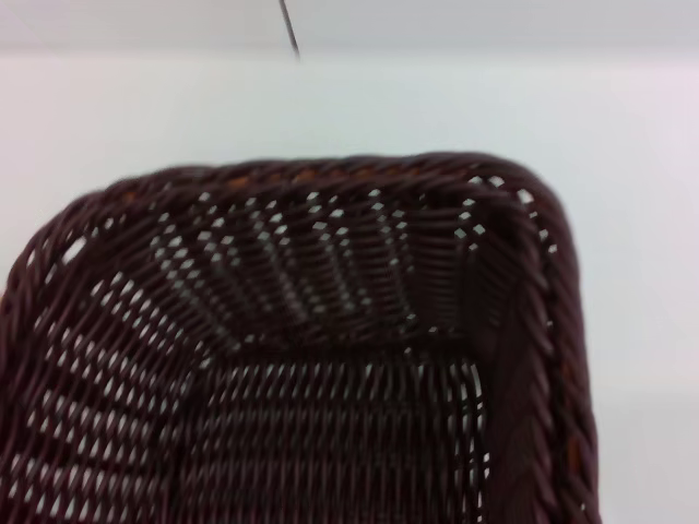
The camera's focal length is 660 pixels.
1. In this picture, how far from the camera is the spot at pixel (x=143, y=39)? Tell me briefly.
Looks like 45.9 centimetres.
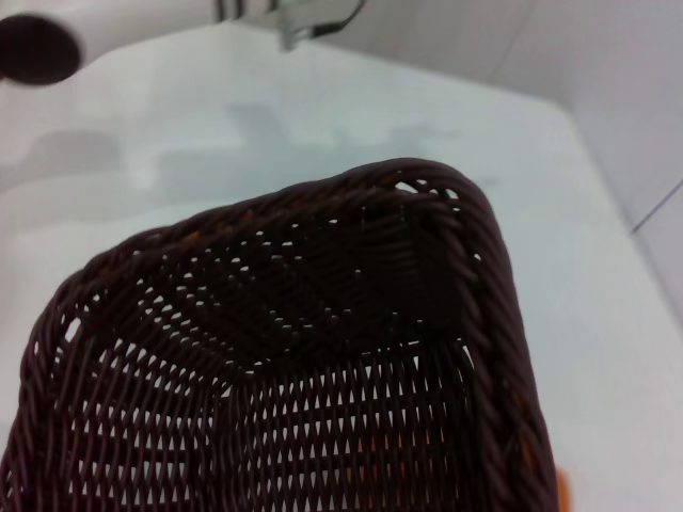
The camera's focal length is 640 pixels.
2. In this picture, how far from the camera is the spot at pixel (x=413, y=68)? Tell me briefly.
Looks like 83.4 centimetres.
